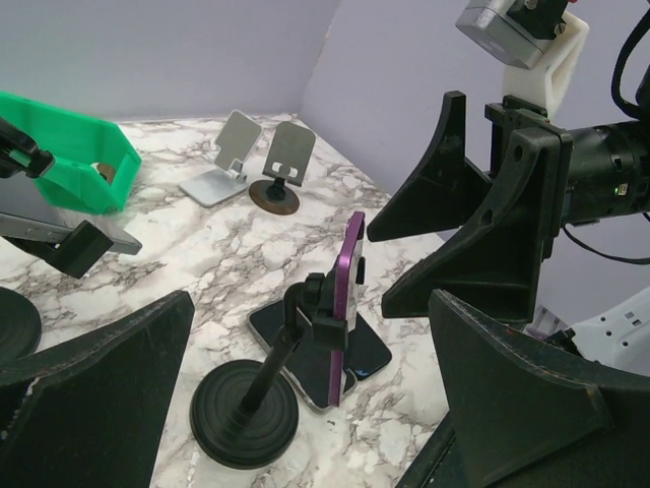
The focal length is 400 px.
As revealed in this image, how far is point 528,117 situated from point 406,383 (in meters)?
0.418

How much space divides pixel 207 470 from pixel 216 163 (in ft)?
1.484

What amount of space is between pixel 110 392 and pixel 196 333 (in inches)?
15.22

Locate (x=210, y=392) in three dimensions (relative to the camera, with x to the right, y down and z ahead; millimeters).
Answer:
(-121, 147, 406)

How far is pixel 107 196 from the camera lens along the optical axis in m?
0.500

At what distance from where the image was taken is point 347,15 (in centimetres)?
89.5

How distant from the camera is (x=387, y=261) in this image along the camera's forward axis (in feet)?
2.361

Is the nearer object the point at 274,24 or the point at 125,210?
the point at 125,210

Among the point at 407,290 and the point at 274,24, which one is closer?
the point at 407,290

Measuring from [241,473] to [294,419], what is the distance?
74 millimetres

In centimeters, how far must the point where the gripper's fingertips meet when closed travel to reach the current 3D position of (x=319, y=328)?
11.2

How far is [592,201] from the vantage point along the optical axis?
0.221 meters

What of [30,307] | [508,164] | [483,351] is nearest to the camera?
[483,351]

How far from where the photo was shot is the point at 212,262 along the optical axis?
0.550 metres

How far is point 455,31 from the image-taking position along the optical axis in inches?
30.06

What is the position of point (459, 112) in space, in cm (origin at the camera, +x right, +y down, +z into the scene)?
(8.9, -9.3, 27.0)

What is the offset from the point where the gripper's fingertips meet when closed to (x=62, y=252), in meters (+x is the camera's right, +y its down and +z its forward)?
(-0.104, -0.017, 0.015)

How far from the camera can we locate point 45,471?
0.073m

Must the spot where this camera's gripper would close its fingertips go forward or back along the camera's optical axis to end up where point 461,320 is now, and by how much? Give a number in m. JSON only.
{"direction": "back", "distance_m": 0.035}

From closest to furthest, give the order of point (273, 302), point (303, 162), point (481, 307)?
point (481, 307) < point (273, 302) < point (303, 162)

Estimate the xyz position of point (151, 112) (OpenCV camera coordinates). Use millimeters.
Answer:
(-335, -259, 750)

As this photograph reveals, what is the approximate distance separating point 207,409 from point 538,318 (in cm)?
65.5

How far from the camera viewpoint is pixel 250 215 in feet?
2.161

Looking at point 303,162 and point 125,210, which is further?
point 303,162

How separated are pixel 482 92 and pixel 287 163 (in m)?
0.410

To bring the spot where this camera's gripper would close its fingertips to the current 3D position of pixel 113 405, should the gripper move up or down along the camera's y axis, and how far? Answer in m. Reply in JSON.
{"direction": "down", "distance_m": 0.018}

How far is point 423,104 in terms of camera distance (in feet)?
2.768
